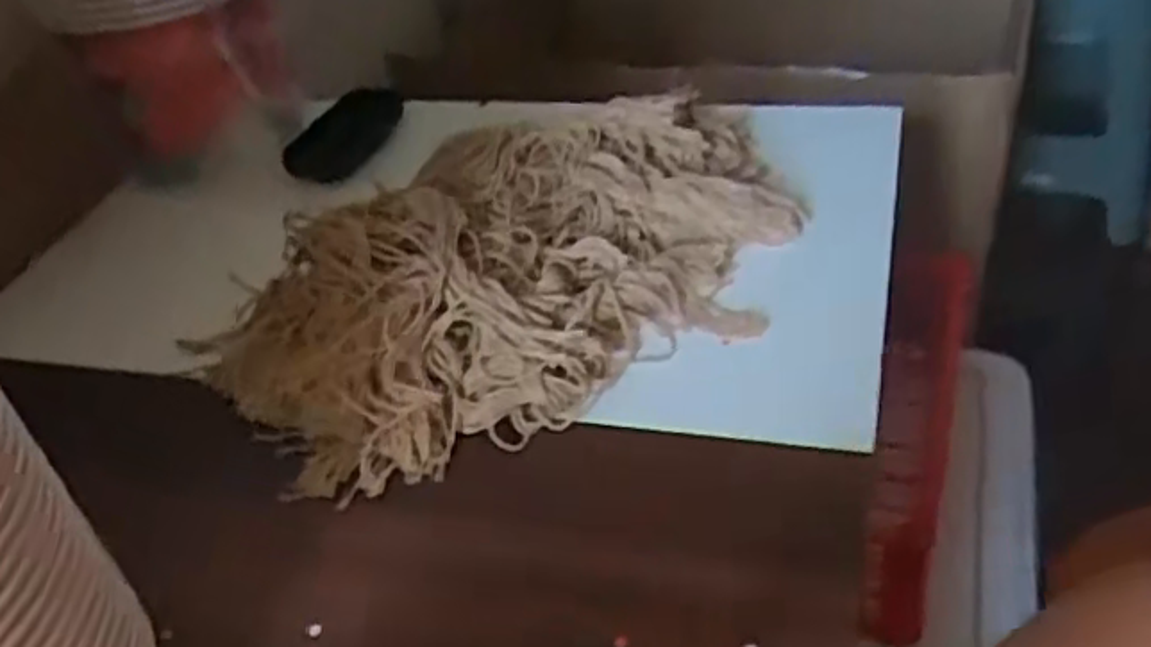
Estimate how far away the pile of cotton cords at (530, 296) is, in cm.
60.8
